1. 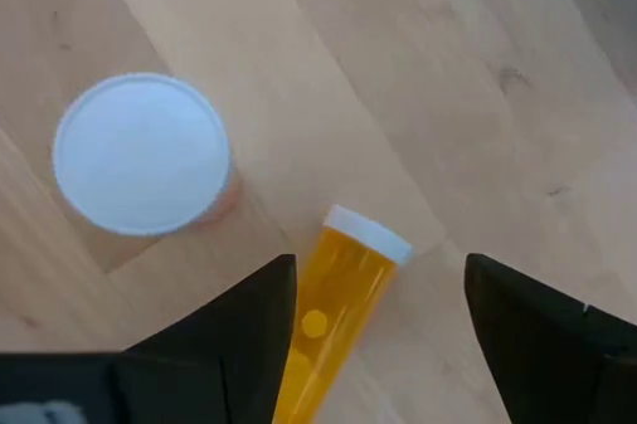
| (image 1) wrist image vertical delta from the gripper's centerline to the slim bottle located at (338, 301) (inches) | down 0.5 |
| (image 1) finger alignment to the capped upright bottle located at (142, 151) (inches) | left 1.6 / up 1.6 |
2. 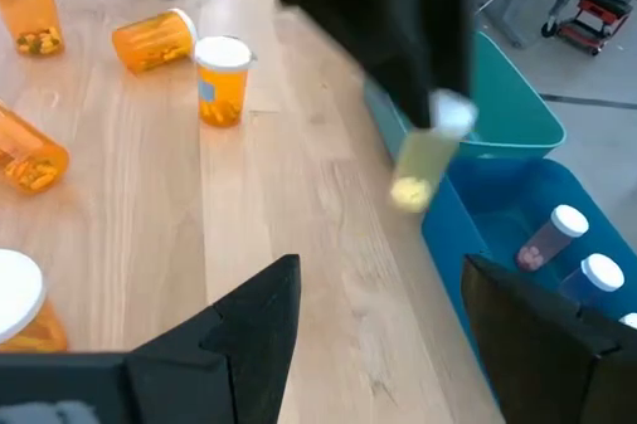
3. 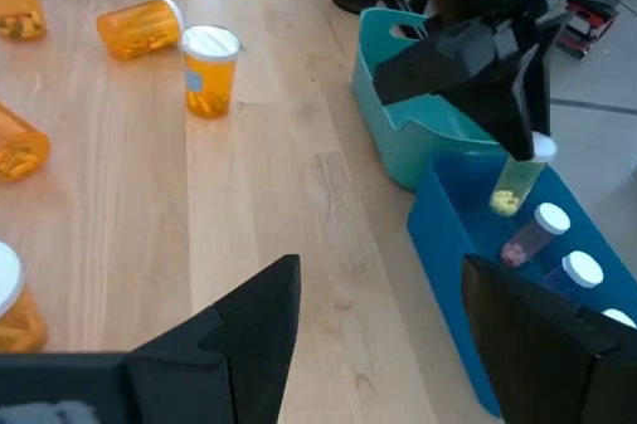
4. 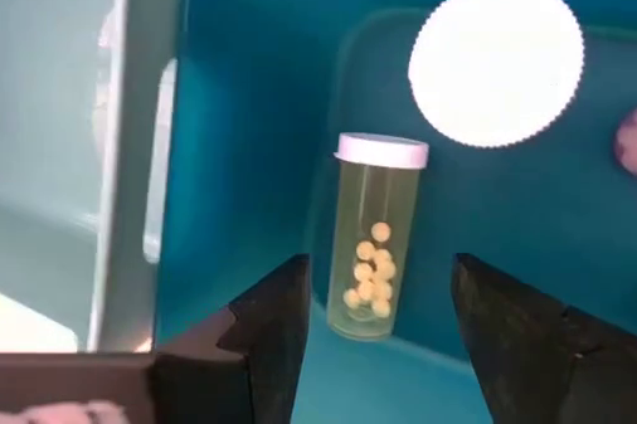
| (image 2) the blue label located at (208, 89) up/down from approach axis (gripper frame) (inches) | up 0.9 |
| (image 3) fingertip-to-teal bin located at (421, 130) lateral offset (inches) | right 2.0 |
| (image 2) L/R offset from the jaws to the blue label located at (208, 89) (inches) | left 4.8 |
